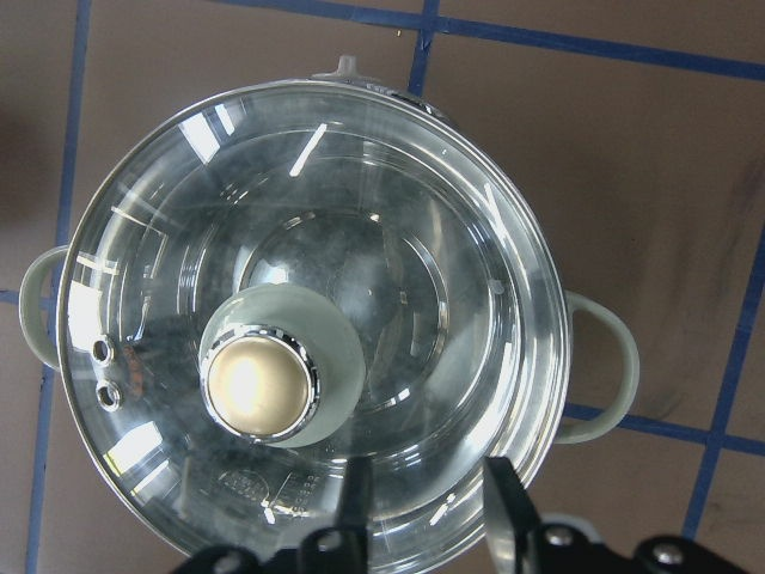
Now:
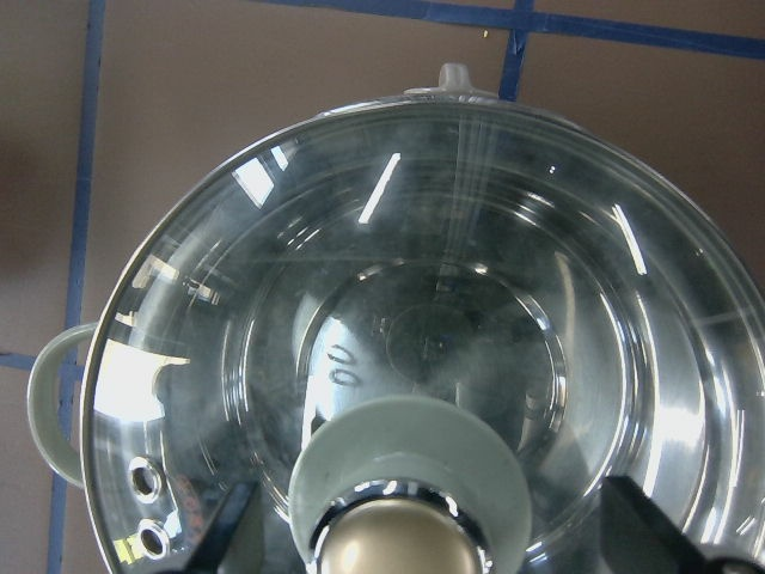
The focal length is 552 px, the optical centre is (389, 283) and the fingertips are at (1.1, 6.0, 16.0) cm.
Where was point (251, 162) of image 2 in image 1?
[194, 117]
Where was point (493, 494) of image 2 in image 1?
[336, 350]
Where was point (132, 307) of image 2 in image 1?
[97, 231]
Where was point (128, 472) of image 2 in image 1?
[91, 345]
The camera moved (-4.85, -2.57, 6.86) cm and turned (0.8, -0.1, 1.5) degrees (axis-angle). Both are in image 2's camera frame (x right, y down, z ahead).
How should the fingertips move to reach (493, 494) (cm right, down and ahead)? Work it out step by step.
Same point in image 1: (336, 350)
Lens distortion: small
With the camera's turn undone = (336, 350) rotated by (-0.8, 0.1, -1.5) degrees = (339, 359)
Parallax in x = 339 − 493 = -154 px
Pixels from centre = 339 − 389 = -50 px
Depth = (focal length × move right − pixels from centre × move ahead) / parallax = (552 × (-4.85) − (-50) × 6.86) / (-154) = (-2677.2 − (-343)) / (-154) = -2334.2 / (-154) = 15.2 cm
Right of the camera = (x − centre x) × depth / focal length = (493 − 389) × 15.2 / 552 = 2.9 cm
Down from the camera = (y − centre y) × depth / focal length = (494 − 283) × 15.2 / 552 = 5.8 cm
Offset = (right, down, depth) − fingertips = (2.9, 5.8, 15.2) − (1.1, 6.0, 16.0) = (1.8, -0.2, -0.8) cm
Would closing now pinch that exact spot? yes
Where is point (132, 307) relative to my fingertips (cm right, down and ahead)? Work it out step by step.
Same point in image 1: (97, 231)
Lens distortion: small
With the camera's turn undone = (97, 231) rotated by (-0.8, 0.1, -1.5) degrees = (97, 246)
Parallax in y = 246 − 307 = -61 px
Pixels from centre = 246 − 283 = -37 px
Depth = (focal length × move down − pixels from centre × move ahead) / parallax = (552 × (-2.57) − (-37) × 6.86) / (-61) = (-1418.64 − (-253.82)) / (-61) = -1164.82 / (-61) = 19.1 cm
Right of the camera = (x − centre x) × depth / focal length = (132 − 389) × 19.1 / 552 = -8.9 cm
Down from the camera = (y − centre y) × depth / focal length = (307 − 283) × 19.1 / 552 = 0.8 cm
Offset = (right, down, depth) − fingertips = (-8.9, 0.8, 19.1) − (1.1, 6.0, 16.0) = (-10.0, -5.2, 3.1) cm
Would closing now pinch that exact spot? no
